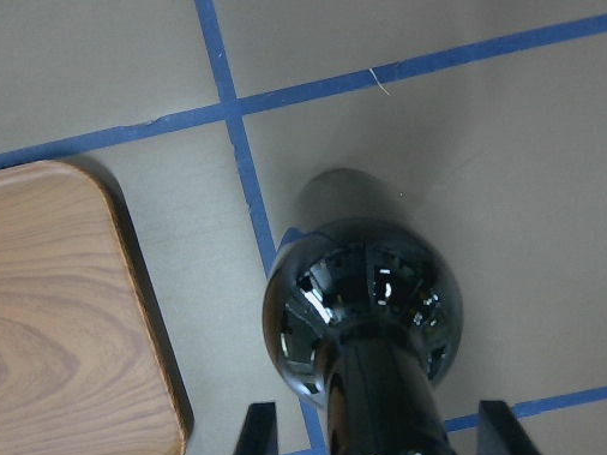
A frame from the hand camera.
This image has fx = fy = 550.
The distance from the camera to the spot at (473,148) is 32.9cm.
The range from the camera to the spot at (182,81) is 32.5cm.
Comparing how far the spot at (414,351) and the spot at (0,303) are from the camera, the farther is the spot at (0,303).
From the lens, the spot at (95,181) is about 33.6cm away.
